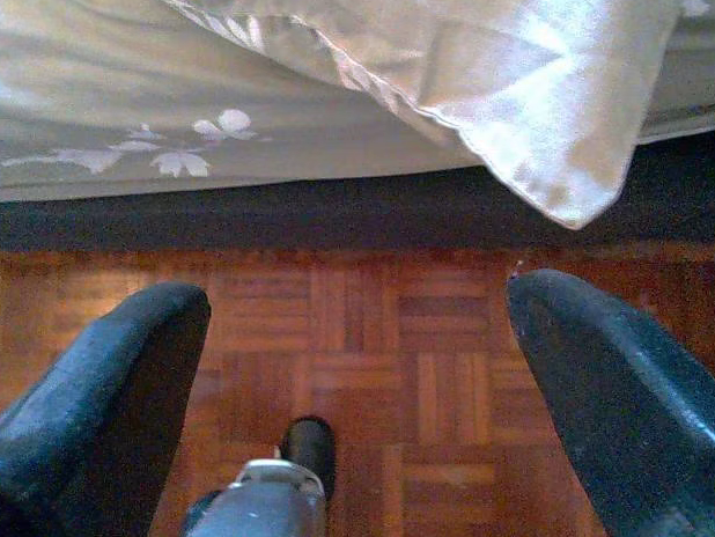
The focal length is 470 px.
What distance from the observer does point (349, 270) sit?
0.678 metres

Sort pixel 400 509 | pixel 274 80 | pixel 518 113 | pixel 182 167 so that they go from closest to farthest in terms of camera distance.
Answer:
pixel 518 113
pixel 274 80
pixel 182 167
pixel 400 509

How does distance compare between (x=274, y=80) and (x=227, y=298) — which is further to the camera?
(x=227, y=298)

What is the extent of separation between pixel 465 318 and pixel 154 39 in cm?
53.2

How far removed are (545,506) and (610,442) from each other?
69.9cm

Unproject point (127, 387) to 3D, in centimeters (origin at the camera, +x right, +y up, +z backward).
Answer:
(-3.2, -1.7, -6.6)

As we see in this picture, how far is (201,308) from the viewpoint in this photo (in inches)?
3.82

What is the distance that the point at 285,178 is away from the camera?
390 millimetres

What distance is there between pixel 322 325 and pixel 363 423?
149 millimetres

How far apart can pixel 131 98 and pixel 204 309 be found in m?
0.262

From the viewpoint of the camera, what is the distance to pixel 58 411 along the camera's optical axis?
0.058 metres

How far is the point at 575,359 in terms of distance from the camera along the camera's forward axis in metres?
0.079

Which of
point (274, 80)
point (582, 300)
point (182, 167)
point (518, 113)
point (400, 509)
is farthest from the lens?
point (400, 509)

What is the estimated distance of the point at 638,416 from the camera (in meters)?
0.064

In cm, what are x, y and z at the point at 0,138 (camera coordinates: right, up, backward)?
(-26.3, 9.6, -34.6)

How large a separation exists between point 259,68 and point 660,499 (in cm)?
27.5

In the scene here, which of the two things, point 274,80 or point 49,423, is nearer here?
point 49,423

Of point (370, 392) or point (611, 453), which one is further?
point (370, 392)

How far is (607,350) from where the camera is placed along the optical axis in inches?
2.75

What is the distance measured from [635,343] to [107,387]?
74mm

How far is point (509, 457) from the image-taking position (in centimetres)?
65.9

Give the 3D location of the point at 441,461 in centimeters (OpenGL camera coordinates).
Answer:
(11.8, -27.1, -65.9)

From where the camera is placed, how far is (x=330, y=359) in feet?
2.198
